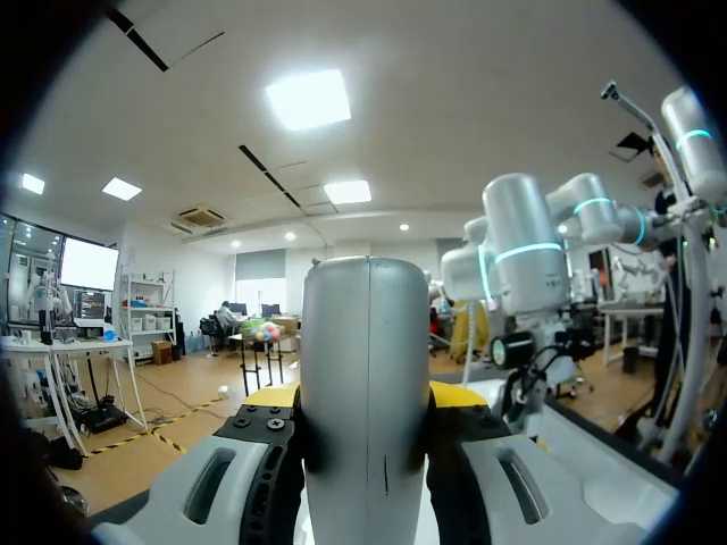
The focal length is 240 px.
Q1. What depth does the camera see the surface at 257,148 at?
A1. Looks like 202.3 cm.

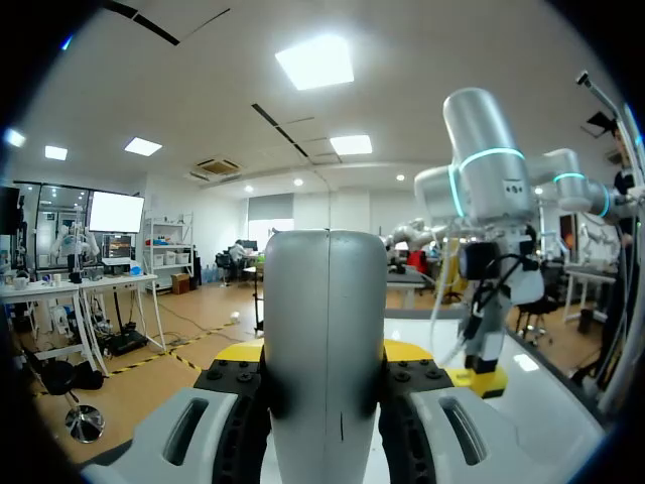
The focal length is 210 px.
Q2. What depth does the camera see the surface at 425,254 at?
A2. Looks like 398.1 cm.

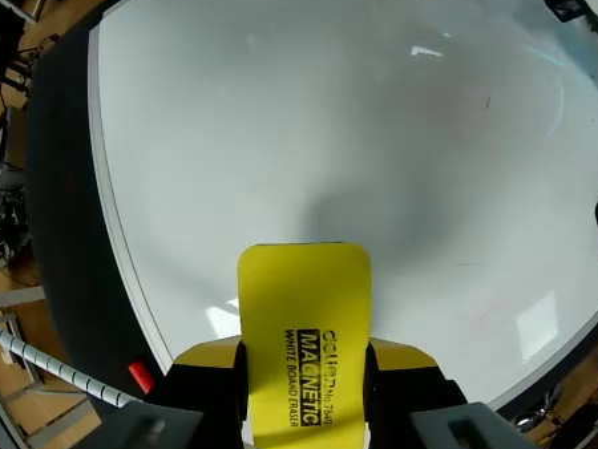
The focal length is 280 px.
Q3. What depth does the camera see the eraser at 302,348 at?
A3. Looks like 9.6 cm.

